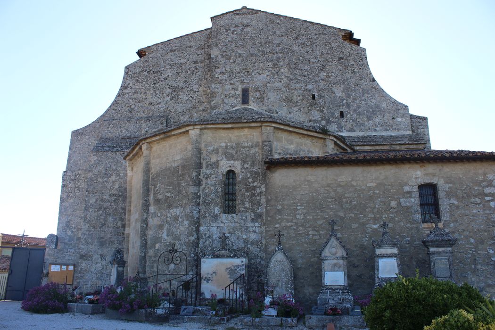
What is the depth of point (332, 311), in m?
9.66
